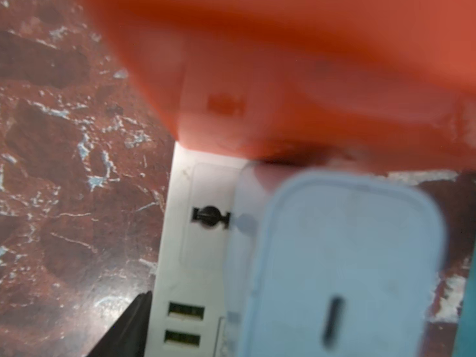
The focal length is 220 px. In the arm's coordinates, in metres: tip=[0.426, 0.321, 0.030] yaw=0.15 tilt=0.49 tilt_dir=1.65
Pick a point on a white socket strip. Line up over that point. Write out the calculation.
White socket strip: pixel (184, 351)
Where the gripper would land: (218, 305)
Gap right in the picture ≈ -0.013 m
Gap up in the picture ≈ -0.006 m
Picture right, in the arm's axes = (cos(yaw), sin(yaw)) = (cos(0.15), sin(0.15)) = (0.989, 0.149)
Picture up, in the arm's axes = (-sin(yaw), cos(yaw)) = (-0.149, 0.989)
Move = gap right · picture right + gap up · picture up = -0.013 · (0.989, 0.149) + (-0.006) · (-0.149, 0.989) = (-0.012, -0.008) m
New position = tip + move = (0.426, 0.321) + (-0.012, -0.008) = (0.414, 0.313) m
Length of the move = √((-0.012)² + (-0.008)²) = 0.014 m
Lined up to begin with (within 0.02 m)? 0.014 < 0.02, so yes
